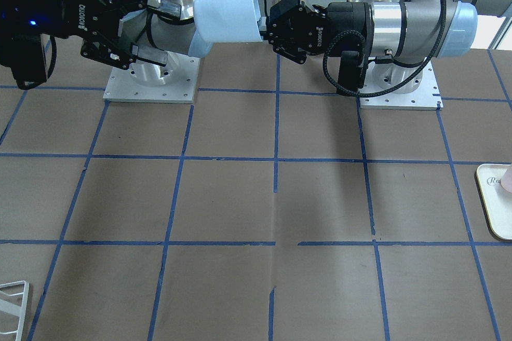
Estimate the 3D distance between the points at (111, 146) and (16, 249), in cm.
32.1
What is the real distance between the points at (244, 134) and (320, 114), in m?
0.23
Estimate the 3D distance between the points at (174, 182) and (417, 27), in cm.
67.2
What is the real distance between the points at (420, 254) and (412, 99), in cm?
48.1
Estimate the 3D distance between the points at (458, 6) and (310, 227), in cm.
54.7
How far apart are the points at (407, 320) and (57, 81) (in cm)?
117.2
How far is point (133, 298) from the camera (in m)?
0.77
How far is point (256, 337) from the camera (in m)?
0.75
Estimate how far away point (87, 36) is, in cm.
45.1
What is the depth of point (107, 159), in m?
0.94
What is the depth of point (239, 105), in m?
1.05
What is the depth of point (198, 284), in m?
0.80
